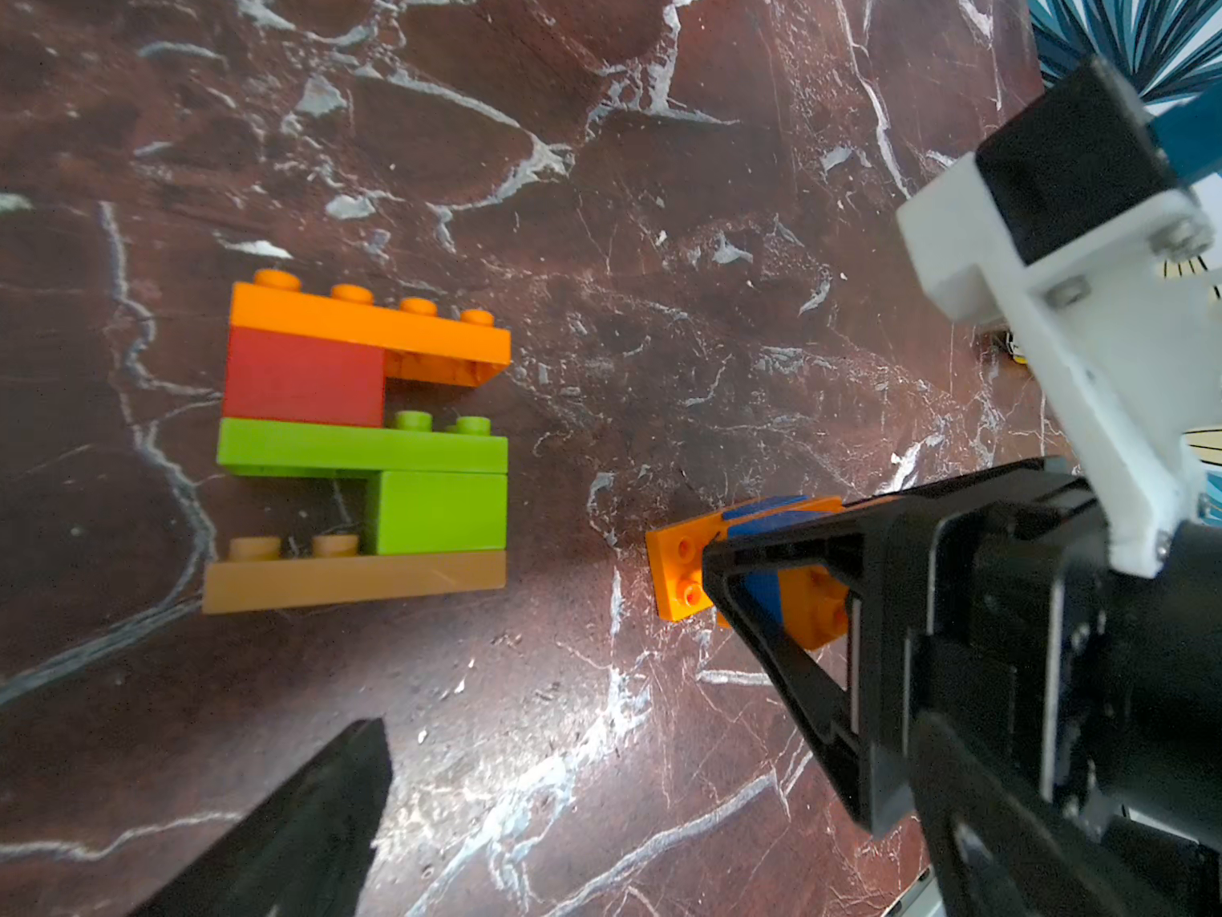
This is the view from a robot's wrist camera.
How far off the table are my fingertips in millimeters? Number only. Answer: 92
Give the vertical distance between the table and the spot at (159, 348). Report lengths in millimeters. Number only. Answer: 0
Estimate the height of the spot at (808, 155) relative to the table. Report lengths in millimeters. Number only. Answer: 0
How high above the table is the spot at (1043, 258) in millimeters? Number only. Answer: 135
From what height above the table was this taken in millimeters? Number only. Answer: 177
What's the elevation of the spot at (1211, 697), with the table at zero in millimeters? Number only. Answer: 150
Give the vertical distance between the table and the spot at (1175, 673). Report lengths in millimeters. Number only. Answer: 146
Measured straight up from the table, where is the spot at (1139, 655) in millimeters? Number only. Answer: 141
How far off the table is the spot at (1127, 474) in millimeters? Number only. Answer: 143
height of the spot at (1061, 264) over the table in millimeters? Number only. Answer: 138
